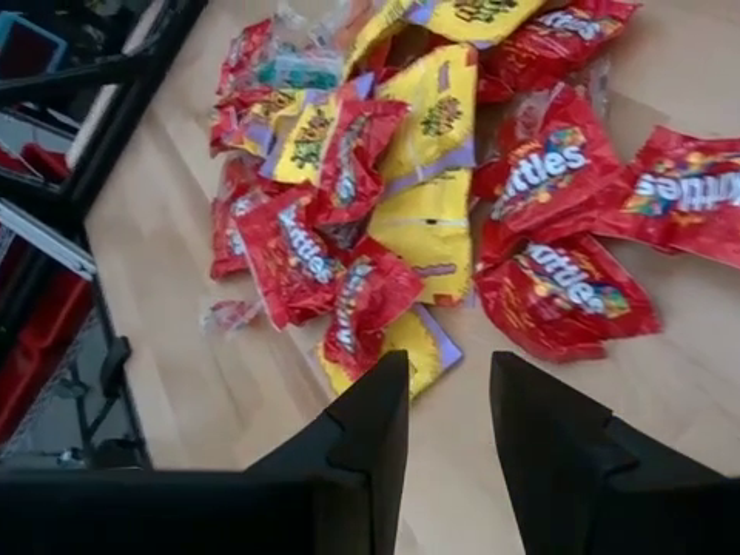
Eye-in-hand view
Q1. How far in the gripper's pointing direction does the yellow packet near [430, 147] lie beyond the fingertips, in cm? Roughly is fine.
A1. 17 centimeters

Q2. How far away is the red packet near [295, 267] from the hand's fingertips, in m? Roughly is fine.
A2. 0.22 meters

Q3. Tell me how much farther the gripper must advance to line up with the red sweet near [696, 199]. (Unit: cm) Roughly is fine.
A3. 10 centimeters

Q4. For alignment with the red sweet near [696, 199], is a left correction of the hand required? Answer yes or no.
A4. No

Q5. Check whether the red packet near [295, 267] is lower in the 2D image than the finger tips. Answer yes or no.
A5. No

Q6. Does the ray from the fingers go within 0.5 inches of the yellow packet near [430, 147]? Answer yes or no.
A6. No

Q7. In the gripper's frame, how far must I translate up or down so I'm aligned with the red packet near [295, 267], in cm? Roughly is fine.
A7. Down: 5 centimeters

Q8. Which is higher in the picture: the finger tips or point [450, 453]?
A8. The finger tips

